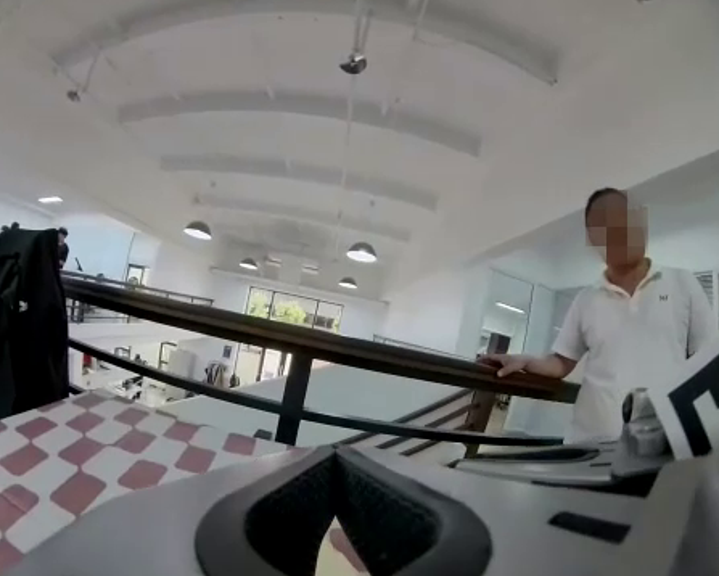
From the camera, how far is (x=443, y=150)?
3.106m

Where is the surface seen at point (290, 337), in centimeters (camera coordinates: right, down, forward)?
(-17.0, 11.9, 56.9)

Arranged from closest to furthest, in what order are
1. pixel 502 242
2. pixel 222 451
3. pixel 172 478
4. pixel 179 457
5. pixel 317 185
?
pixel 172 478 < pixel 179 457 < pixel 222 451 < pixel 502 242 < pixel 317 185

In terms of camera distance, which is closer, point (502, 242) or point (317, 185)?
point (502, 242)

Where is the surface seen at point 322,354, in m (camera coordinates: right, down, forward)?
(-0.091, 0.165, 0.579)

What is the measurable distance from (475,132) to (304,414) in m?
3.588

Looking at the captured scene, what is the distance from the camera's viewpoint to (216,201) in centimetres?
491.9

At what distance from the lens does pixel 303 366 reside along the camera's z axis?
0.583m

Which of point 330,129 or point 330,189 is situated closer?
point 330,129

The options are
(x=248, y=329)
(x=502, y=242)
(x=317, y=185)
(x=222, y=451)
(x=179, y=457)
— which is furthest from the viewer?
(x=317, y=185)

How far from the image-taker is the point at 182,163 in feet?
12.649

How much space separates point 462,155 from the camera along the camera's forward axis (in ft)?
10.150

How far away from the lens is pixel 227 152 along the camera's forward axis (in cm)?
375.4

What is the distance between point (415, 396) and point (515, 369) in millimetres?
1390

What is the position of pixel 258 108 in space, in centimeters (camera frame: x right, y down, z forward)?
(-126.5, -245.9, 278.7)

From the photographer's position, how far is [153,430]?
0.341m

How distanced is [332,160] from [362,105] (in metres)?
1.134

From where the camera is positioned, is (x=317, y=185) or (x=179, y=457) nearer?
(x=179, y=457)

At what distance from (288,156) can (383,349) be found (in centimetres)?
421.1

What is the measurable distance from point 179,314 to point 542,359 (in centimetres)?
107.7

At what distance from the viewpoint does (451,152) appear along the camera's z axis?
10.163 ft

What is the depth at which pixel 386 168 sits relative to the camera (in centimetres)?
376.4

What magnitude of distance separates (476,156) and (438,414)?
3163 millimetres
